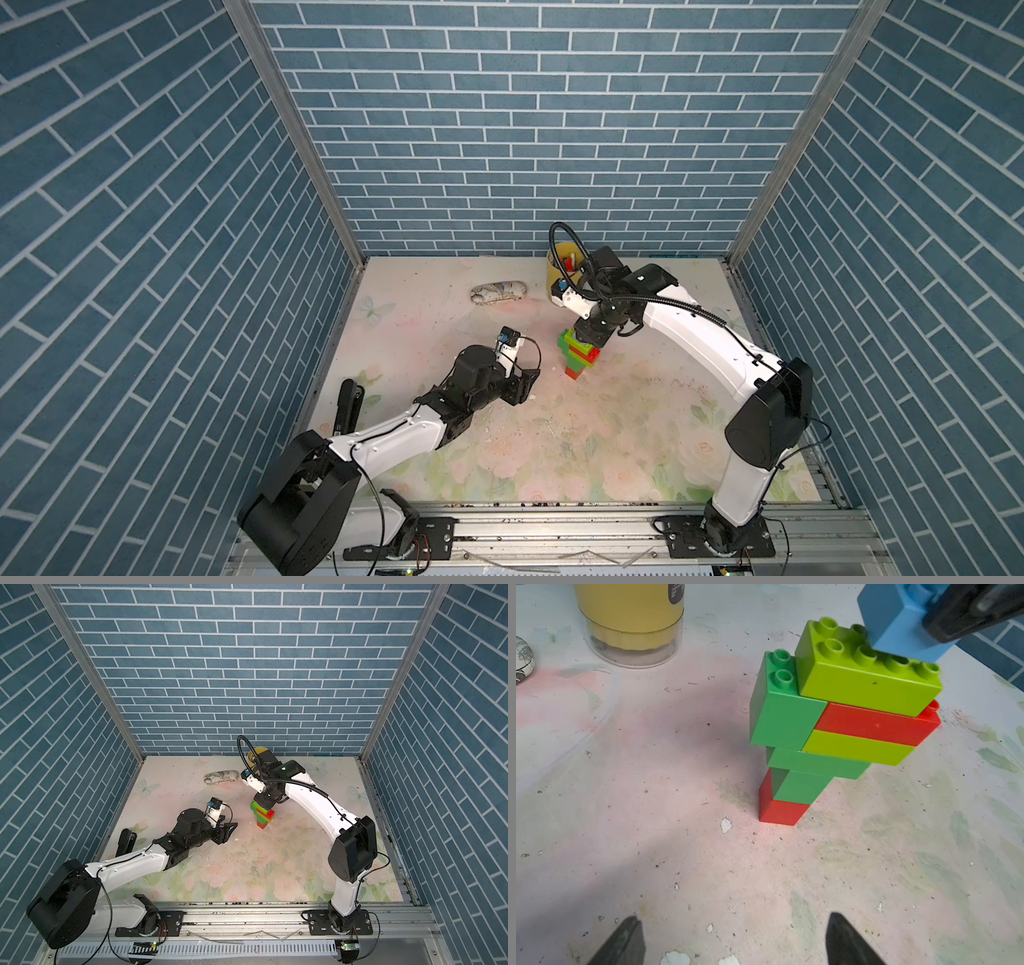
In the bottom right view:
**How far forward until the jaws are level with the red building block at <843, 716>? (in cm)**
That'd be 7.5 cm.

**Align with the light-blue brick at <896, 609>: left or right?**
I'm going with right.

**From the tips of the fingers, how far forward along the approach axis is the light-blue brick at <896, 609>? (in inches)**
Roughly 1.9 in ahead of the tips.

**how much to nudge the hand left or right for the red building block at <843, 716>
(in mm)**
About 55 mm right, I think.

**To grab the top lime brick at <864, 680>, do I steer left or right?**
Right.

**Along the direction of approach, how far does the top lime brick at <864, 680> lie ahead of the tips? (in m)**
Approx. 0.064 m.

